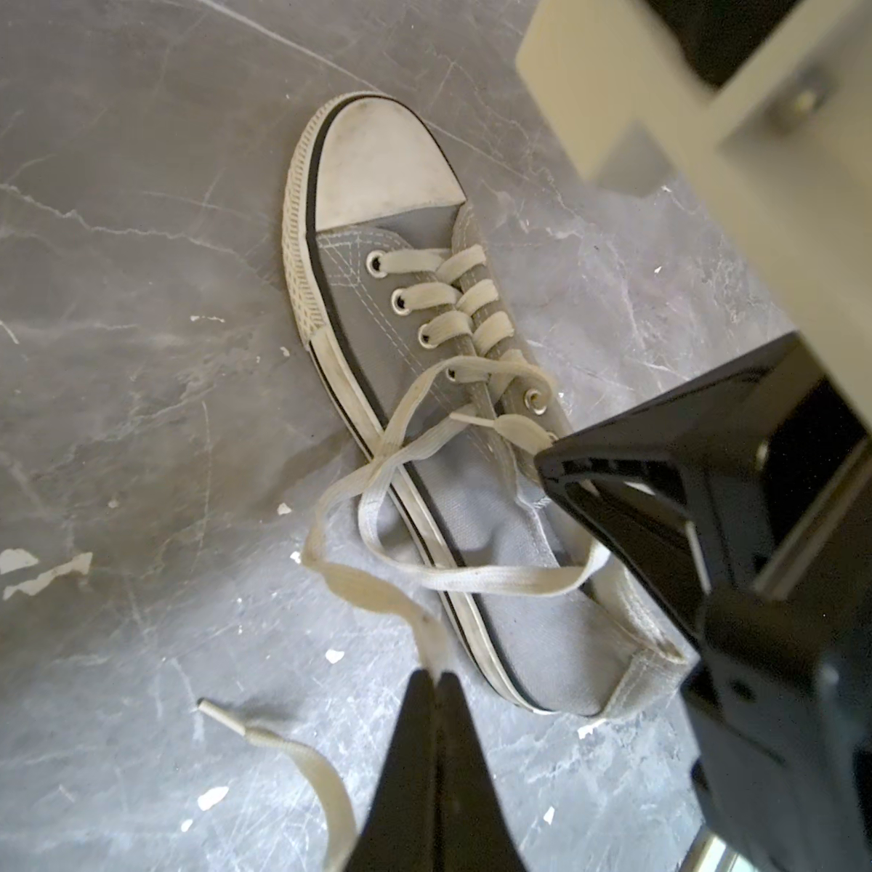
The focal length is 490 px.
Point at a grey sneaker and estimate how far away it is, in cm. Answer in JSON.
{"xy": [395, 295], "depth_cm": 18.9}
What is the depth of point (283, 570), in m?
0.186
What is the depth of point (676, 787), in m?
0.252
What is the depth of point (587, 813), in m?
0.225
